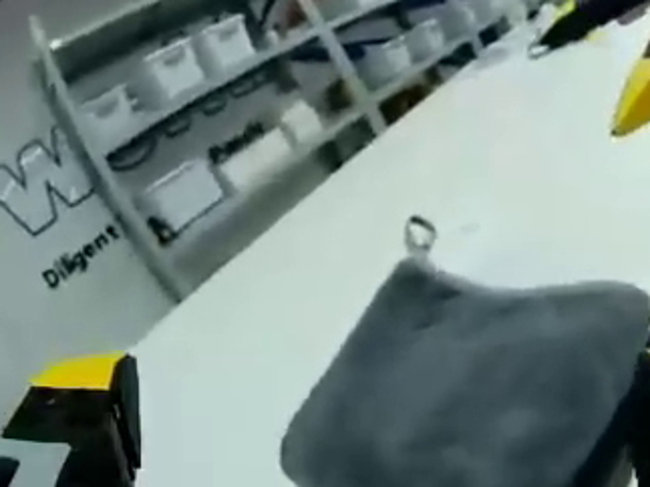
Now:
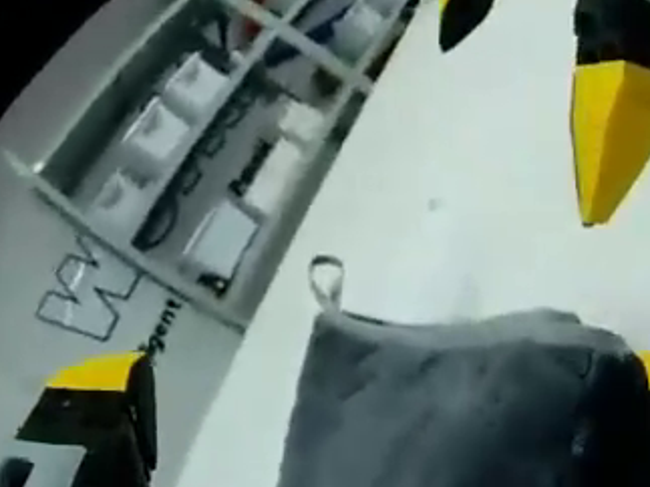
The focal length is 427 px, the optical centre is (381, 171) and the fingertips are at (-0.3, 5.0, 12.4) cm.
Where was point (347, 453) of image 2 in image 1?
[421, 368]
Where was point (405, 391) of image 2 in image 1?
[484, 327]
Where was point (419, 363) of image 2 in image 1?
[502, 307]
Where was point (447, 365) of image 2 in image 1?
[535, 308]
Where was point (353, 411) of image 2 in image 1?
[426, 339]
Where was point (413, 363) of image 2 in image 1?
[495, 307]
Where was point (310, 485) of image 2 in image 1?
[370, 393]
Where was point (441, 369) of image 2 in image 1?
[529, 310]
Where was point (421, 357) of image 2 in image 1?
[505, 302]
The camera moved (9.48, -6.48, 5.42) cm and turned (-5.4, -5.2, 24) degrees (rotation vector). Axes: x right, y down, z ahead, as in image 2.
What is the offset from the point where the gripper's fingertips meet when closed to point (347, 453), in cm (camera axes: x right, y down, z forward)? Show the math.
Match in image 1: (421, 368)
Lens distortion: too large to triangulate
Estimated depth ≈ 16.5 cm
Right of the camera ≈ -1.6 cm
Down from the camera ≈ 13.0 cm
Offset = (right, down, depth) - fingertips = (-1.6, 13.0, 16.5) - (-0.3, 5.0, 12.4) = (-1.3, 8.0, 4.1) cm
Is that point where the fingertips would close? no
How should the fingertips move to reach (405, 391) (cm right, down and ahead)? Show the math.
Match in image 1: (484, 327)
Lens distortion: too large to triangulate
Estimated depth ≈ 16.4 cm
Right of the camera ≈ 1.0 cm
Down from the camera ≈ 9.3 cm
Offset = (right, down, depth) - fingertips = (1.0, 9.3, 16.4) - (-0.3, 5.0, 12.4) = (1.3, 4.3, 4.0) cm
Is that point where the fingertips would close? no
